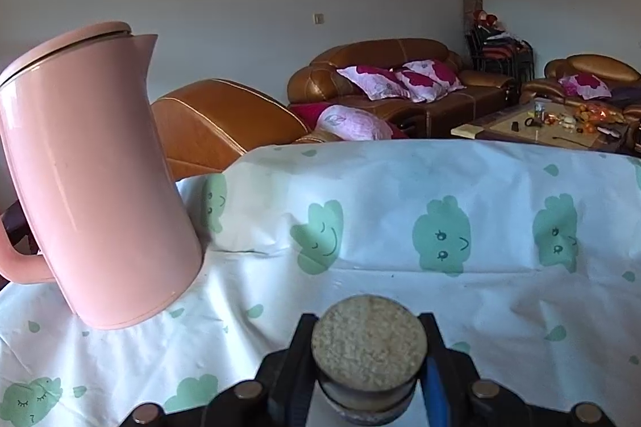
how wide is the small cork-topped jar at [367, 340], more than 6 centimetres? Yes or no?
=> no
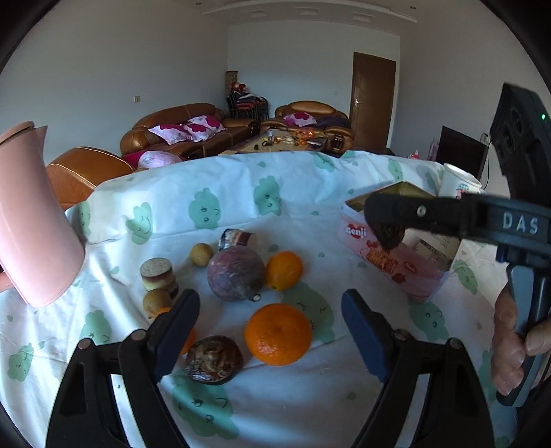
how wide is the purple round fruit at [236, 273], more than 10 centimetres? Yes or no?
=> no
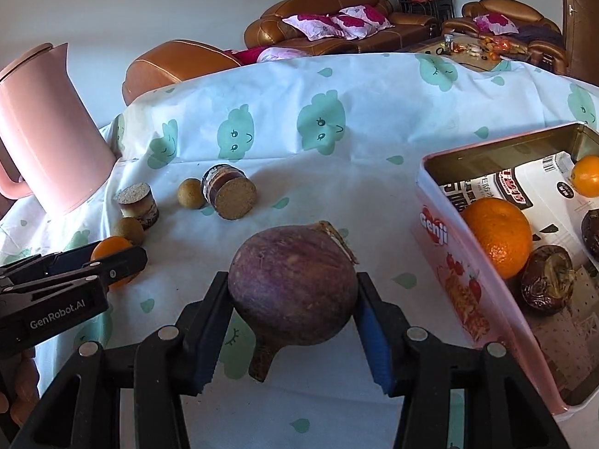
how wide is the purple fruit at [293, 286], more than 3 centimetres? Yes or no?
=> yes
